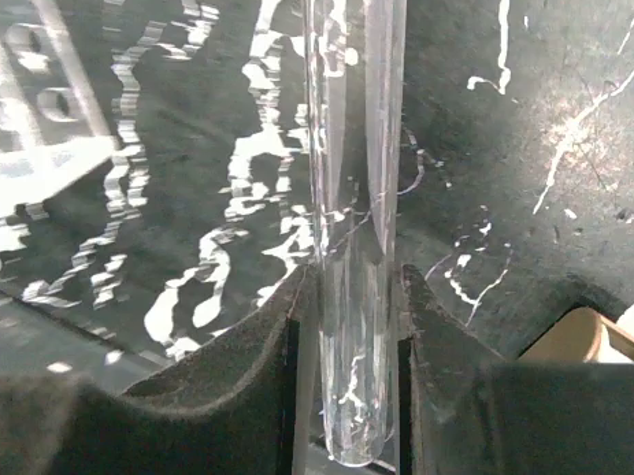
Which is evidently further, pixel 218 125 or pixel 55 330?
pixel 55 330

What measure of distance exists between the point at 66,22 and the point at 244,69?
49 millimetres

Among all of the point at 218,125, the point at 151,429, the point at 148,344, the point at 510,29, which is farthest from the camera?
the point at 148,344

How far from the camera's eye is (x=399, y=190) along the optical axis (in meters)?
0.17

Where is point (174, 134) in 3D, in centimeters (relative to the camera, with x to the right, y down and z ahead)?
(-4.0, -3.0, 17.5)

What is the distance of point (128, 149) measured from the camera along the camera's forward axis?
0.18 metres

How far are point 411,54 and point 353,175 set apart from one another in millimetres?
36

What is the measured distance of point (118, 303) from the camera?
21.8 cm

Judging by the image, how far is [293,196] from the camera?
0.584 ft

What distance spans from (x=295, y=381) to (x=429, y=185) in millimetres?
88

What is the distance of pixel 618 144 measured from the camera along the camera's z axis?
0.483 feet

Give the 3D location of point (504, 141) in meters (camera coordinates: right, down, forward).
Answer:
(0.051, -0.026, 0.154)

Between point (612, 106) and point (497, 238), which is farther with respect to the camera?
point (497, 238)

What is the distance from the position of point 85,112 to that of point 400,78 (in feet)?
0.30

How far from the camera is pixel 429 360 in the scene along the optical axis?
8.3 cm

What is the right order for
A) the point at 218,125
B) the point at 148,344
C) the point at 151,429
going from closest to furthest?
the point at 151,429 → the point at 218,125 → the point at 148,344

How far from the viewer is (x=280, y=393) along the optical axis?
0.274 ft

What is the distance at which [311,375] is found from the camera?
0.379ft

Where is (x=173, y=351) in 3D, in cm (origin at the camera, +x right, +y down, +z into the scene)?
(-5.1, 4.1, 22.6)

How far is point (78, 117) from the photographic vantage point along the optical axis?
0.584 feet

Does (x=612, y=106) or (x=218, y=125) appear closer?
(x=612, y=106)

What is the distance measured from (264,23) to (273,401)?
4.13 inches

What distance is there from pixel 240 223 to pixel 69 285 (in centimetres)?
7.2
